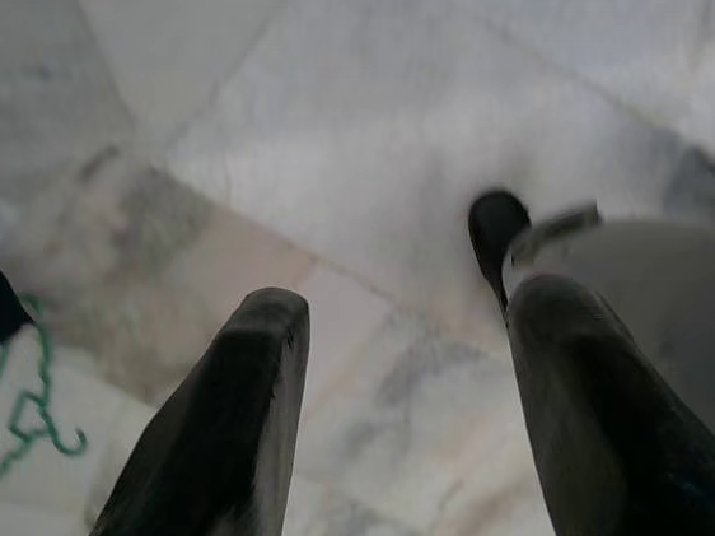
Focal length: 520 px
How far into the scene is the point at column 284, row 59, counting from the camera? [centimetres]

59.8 centimetres.

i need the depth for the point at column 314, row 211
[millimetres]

627 millimetres.

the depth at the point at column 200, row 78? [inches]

24.1 inches.

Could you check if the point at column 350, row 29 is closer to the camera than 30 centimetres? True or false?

False.

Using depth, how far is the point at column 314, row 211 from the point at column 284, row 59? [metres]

0.176 metres.

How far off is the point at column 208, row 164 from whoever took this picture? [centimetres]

62.9 centimetres.

